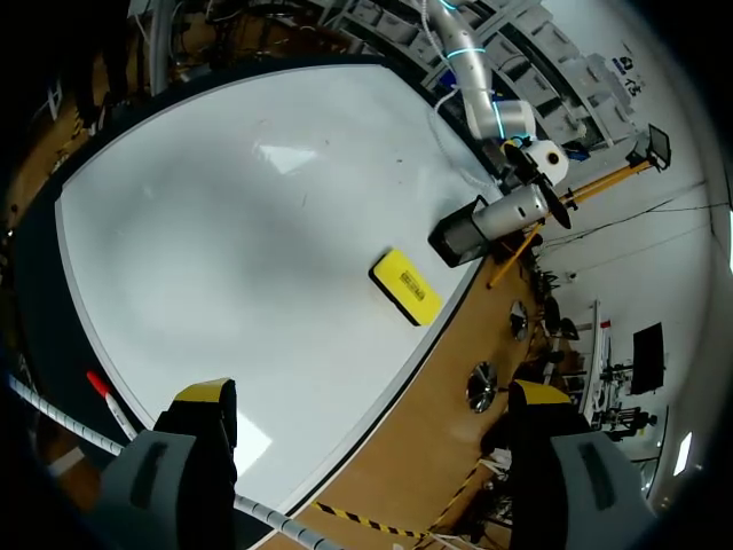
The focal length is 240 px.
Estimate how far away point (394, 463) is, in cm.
103.5
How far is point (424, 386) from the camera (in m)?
1.244
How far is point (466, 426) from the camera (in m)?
1.329
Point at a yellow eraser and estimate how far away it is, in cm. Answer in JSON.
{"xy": [395, 275], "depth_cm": 31.4}
